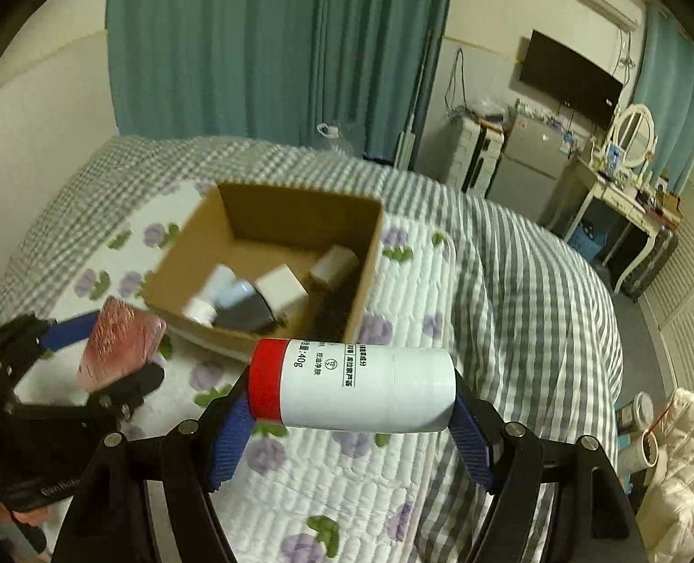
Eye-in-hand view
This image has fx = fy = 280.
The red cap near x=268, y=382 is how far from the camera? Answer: It's about 9.2 centimetres away.
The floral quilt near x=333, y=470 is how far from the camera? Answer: It's about 23.8 centimetres away.
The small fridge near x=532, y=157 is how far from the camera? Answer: It's about 131.7 centimetres away.
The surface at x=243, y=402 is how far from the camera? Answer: It's about 8.7 centimetres away.
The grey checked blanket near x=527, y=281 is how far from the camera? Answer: It's about 31.6 centimetres away.
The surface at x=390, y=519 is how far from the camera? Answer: It's about 19.7 centimetres away.
